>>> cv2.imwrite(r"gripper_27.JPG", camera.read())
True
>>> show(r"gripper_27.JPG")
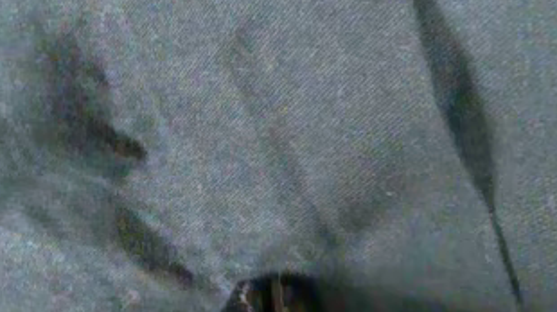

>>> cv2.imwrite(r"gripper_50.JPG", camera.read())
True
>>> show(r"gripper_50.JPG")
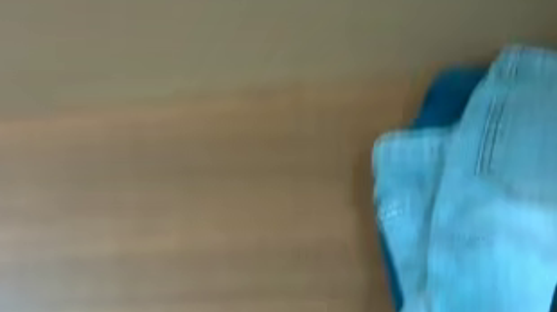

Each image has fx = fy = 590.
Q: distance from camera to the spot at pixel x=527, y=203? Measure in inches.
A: 17.1 inches
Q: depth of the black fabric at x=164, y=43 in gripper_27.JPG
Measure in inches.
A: 3.9 inches
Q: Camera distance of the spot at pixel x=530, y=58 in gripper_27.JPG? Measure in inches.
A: 3.1 inches
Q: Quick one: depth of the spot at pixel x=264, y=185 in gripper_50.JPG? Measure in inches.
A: 22.6 inches
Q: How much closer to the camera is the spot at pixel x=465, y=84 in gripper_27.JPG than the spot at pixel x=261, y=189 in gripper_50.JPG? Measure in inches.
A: 19.2 inches
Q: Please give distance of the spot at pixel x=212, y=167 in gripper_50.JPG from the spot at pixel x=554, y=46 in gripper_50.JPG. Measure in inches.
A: 15.0 inches
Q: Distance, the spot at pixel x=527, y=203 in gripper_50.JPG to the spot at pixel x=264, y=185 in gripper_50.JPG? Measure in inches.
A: 9.5 inches
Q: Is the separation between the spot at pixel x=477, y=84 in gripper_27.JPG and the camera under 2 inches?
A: no
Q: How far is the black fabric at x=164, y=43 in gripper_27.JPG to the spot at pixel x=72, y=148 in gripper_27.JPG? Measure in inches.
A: 1.1 inches
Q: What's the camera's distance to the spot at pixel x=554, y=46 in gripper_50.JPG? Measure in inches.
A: 23.8 inches
